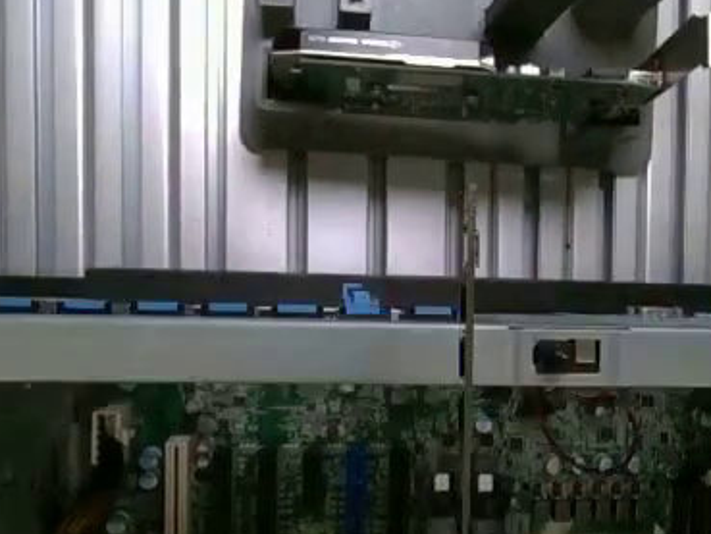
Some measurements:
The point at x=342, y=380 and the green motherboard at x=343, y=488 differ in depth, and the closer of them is the point at x=342, y=380.
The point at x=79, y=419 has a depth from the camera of three hundred forty-one millimetres.
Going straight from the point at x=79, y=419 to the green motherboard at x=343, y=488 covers one hundred twenty-four millimetres.
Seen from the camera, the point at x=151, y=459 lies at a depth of three hundred forty-four millimetres.
